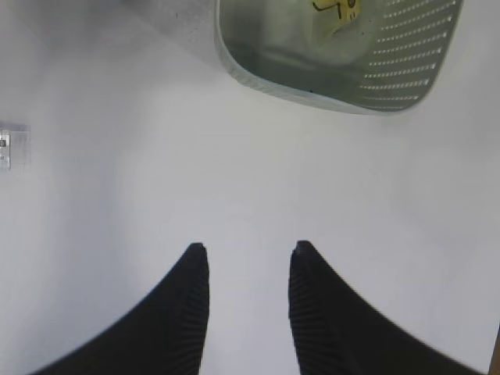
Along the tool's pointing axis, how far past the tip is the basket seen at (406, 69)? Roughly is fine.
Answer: 19 cm
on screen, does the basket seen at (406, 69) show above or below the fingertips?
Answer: above
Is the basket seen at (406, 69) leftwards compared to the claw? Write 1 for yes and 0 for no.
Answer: 0
